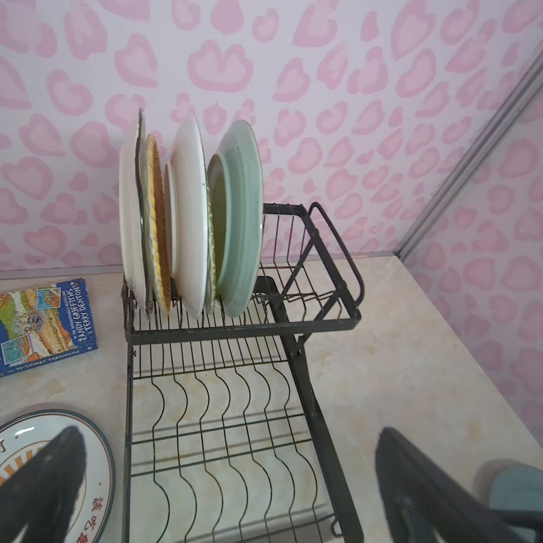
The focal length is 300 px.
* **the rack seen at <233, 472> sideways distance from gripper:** 15 mm right
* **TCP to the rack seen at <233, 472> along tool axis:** 216 mm
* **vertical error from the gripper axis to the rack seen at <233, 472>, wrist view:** 362 mm down
